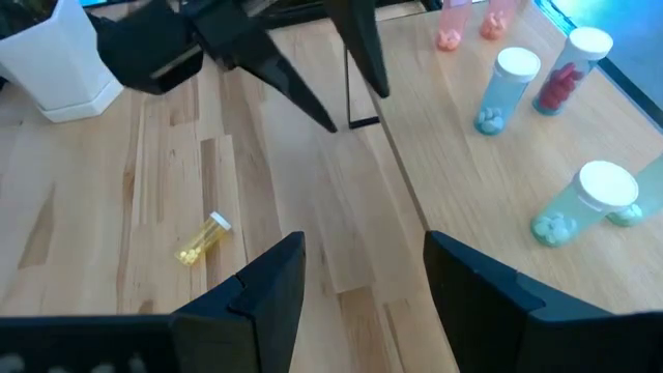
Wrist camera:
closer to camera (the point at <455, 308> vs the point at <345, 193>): the point at <455, 308>
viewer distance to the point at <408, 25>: 33.6 cm
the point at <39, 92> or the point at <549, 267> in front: the point at <549, 267>
